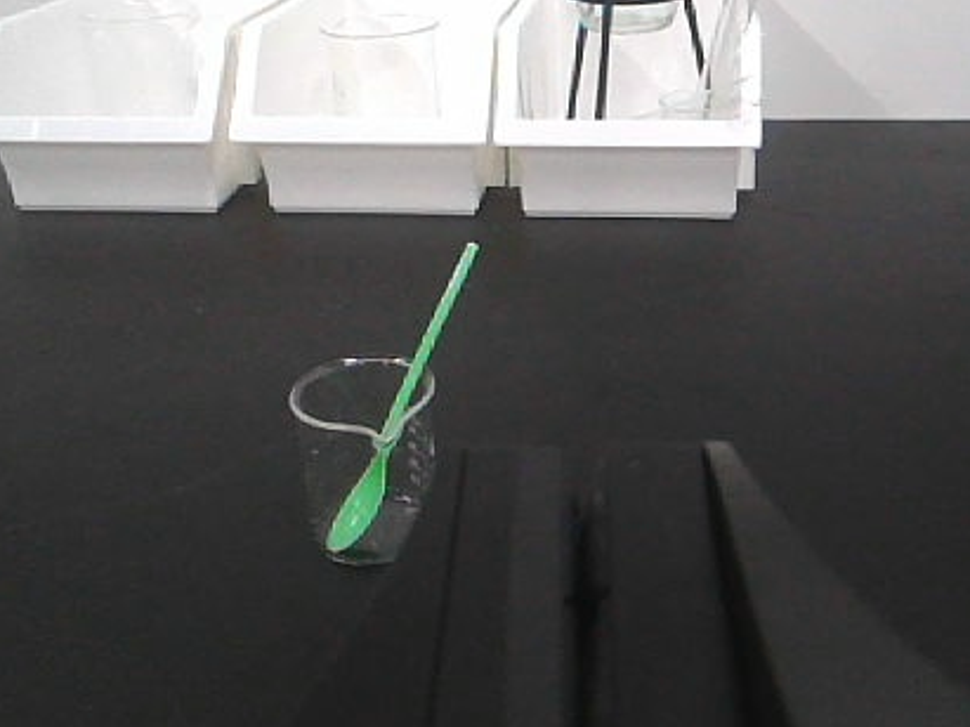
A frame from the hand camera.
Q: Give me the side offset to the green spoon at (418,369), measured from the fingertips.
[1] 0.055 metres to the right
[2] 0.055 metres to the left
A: 2
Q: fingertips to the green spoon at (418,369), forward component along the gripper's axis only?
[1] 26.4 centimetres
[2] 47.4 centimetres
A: 1
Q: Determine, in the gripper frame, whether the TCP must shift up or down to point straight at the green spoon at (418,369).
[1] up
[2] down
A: 2
